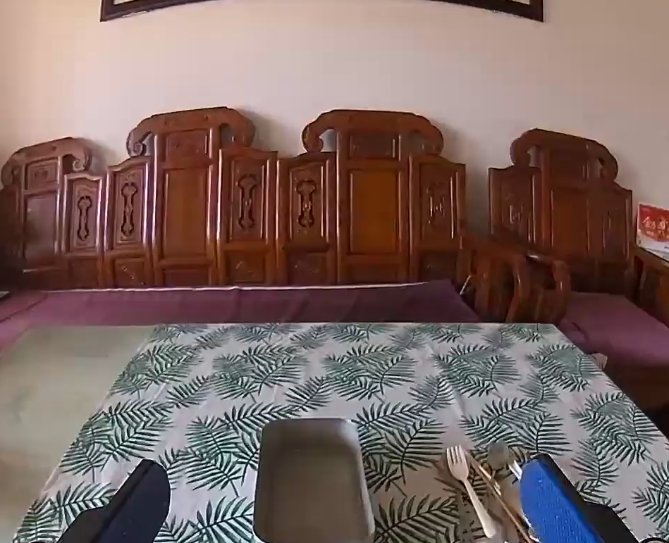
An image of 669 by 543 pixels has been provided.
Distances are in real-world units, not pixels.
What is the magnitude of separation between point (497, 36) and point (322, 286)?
4.074 ft

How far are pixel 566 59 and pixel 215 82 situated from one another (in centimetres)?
143.5

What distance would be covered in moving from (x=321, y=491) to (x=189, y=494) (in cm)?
16.6

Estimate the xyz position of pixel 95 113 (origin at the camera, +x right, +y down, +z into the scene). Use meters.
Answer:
(-0.998, -0.705, 1.555)

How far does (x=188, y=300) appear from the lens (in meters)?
1.427

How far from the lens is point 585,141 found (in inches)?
61.42

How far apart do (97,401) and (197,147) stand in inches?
45.67

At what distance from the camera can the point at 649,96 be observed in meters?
1.518

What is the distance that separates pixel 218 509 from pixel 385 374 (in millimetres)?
400

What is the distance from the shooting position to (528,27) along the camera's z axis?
4.829ft

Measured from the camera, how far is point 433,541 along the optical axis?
0.400m

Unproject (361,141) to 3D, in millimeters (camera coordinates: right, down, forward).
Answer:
(100, -492, 1577)

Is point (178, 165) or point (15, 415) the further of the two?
point (178, 165)

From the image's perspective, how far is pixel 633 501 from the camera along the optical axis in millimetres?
418

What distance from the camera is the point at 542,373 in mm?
755

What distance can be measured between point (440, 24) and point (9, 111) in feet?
6.290

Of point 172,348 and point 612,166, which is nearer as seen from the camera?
point 172,348

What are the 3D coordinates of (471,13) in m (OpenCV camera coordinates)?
(0.530, -1.069, 1.469)

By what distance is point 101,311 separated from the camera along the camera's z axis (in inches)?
52.09

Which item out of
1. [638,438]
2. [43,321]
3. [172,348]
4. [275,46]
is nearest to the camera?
[638,438]

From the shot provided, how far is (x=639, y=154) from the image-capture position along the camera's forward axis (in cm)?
158.7

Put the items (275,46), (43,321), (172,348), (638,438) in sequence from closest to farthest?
(638,438) < (172,348) < (43,321) < (275,46)

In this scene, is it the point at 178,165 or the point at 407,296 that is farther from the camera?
the point at 178,165
